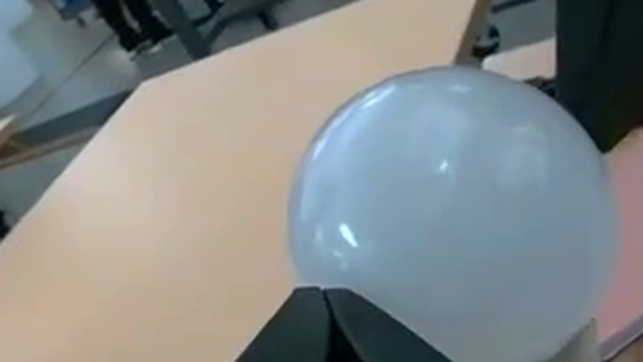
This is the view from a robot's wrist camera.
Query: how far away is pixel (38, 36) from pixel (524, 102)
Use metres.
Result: 5.111
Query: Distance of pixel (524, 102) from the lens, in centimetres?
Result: 12.5
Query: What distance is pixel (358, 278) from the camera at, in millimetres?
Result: 119
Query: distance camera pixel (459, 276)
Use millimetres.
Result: 117
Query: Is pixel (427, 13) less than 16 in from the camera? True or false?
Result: False.
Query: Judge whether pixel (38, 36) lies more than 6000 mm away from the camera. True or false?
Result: False.
